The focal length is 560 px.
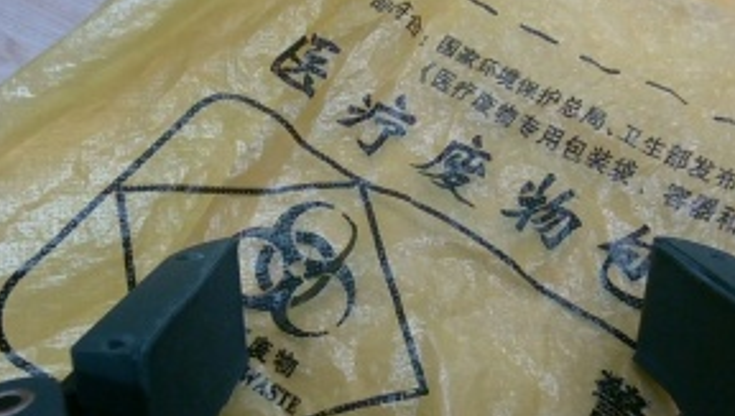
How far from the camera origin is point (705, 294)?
0.237 ft

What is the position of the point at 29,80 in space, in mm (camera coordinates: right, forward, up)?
(-80, 137, 30)

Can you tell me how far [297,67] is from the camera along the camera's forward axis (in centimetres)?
13.9

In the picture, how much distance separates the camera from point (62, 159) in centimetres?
12.4

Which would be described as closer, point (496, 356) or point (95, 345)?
point (95, 345)

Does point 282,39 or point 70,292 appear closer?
point 70,292

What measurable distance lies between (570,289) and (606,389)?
0.02 meters

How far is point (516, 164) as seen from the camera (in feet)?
0.40

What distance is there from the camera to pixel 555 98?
130mm

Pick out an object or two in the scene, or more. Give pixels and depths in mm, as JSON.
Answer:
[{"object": "yellow bag", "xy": [470, 187], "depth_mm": 120}]

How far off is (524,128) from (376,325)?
2.26 inches

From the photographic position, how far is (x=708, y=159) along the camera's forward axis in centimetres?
11.6

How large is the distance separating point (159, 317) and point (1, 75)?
111 mm

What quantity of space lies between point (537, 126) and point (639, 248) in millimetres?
36

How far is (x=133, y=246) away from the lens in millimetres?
111

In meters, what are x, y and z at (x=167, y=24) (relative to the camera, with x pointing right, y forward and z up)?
(-0.051, 0.146, 0.046)

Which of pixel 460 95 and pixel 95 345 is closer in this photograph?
pixel 95 345

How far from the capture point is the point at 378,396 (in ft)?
0.32
